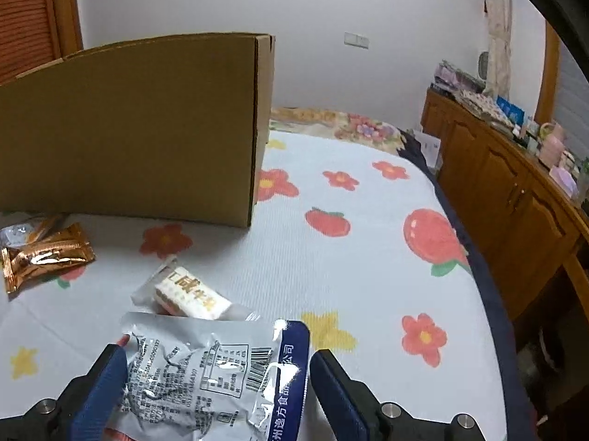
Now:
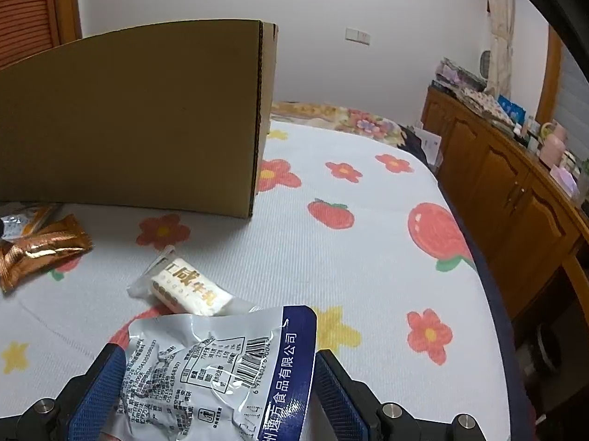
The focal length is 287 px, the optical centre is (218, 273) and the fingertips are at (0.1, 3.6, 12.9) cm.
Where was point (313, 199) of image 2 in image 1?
[310, 208]
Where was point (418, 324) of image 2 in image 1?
[413, 327]
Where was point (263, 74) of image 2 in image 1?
[260, 88]
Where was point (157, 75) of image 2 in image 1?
[157, 91]
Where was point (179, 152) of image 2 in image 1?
[179, 165]
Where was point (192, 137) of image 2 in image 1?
[192, 151]
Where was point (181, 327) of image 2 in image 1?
[183, 329]
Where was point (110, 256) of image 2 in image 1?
[114, 265]
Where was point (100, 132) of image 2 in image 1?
[103, 146]
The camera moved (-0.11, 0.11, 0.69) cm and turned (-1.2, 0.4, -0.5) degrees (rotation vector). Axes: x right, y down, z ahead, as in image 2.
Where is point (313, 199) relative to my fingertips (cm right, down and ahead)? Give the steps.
Match in image 1: (310, 208)
Lens distortion: small
With the camera's turn undone = (310, 208) rotated by (1.2, -0.4, 0.5) degrees = (309, 203)
Shift in x = 309 - 313 = -4 px, too small to triangulate
Depth by eye: about 19.9 cm
Right of the camera: about 7.0 cm
Down from the camera: about -5.5 cm
From the fingertips = (right, down, depth) - fingertips = (7.0, -5.5, 19.9) - (0.1, 3.6, 12.9) = (6.9, -9.1, 7.0) cm
If I closed now, would that point be between the fingertips? no
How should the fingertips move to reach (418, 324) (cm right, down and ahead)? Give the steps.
Match in image 1: (413, 327)
Lens distortion: too large to triangulate
Depth by eye: about 12.9 cm
Right of the camera: about 11.1 cm
Down from the camera: about 2.8 cm
From the fingertips = (right, down, depth) - fingertips = (11.1, 2.8, 12.9) - (0.1, 3.6, 12.9) = (11.0, -0.8, 0.0) cm
If I closed now, would that point be between the fingertips? no
